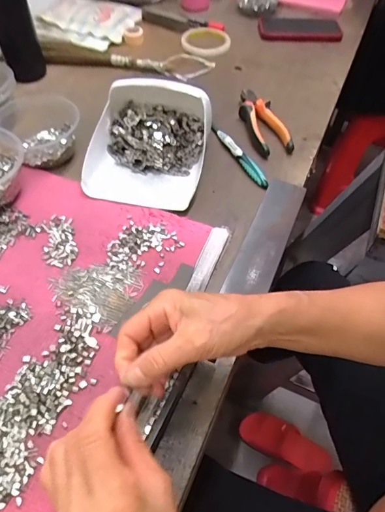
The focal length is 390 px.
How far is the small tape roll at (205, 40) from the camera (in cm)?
78.0
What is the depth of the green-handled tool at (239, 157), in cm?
56.5
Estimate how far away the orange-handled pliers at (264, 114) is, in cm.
60.8
